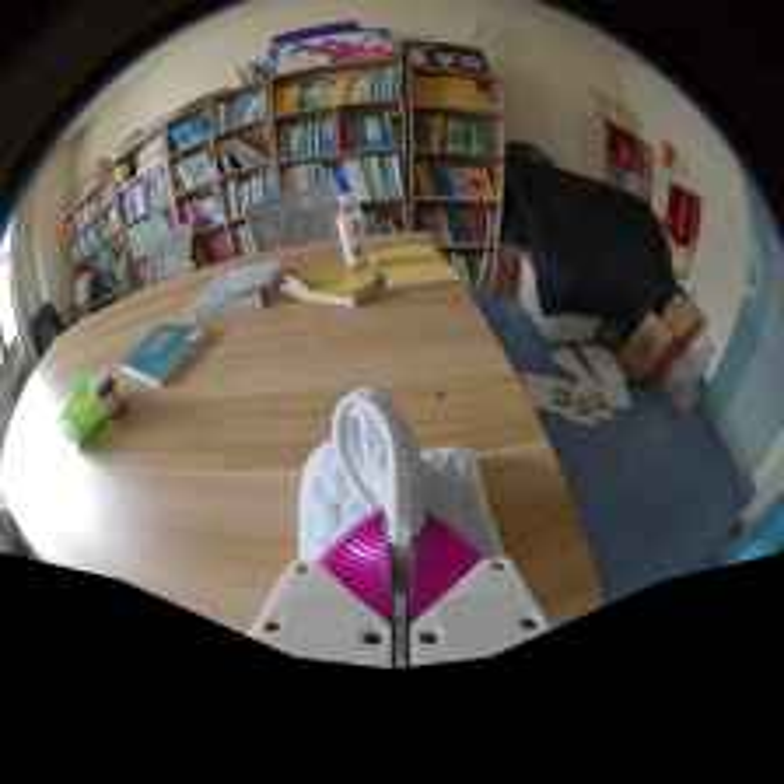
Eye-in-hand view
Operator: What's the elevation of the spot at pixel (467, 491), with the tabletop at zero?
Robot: 4.1 cm
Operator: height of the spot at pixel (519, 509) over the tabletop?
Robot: 0.0 cm
